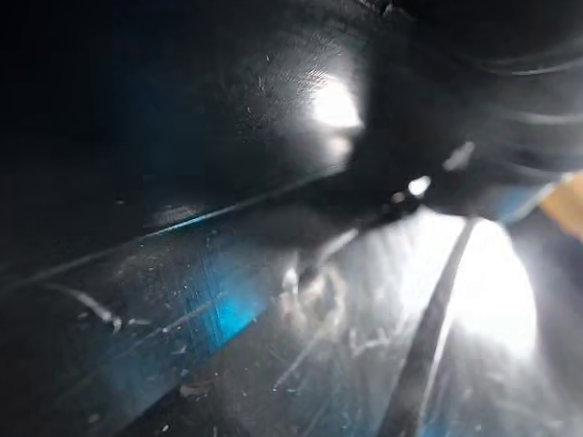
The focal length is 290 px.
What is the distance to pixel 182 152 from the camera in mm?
63

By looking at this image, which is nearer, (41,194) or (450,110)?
(41,194)

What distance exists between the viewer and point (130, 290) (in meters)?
0.063

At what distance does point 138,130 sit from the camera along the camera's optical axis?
5.5 centimetres

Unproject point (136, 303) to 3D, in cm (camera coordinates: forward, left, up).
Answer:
(6.2, 3.3, -1.8)

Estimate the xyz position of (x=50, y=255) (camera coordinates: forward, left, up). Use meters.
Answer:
(0.058, 0.046, -0.007)

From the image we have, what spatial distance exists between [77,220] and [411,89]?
3.03 inches

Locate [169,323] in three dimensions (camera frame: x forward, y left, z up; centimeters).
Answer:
(6.5, 2.7, -2.3)

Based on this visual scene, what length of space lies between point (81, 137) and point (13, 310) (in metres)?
0.032

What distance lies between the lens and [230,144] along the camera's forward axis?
6.9cm

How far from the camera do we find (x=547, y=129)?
6.9cm

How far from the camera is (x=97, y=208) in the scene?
6.1 cm

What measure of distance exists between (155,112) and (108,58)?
1.0 cm

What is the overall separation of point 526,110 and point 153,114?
3.23 inches

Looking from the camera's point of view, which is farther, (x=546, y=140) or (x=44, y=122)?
(x=546, y=140)

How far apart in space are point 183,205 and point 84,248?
2.2 centimetres

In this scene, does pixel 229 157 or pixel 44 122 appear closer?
pixel 44 122

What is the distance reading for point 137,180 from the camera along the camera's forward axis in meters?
0.061

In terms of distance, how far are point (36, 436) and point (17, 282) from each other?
2.6 cm

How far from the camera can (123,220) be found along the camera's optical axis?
0.215 feet

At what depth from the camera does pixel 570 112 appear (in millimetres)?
63
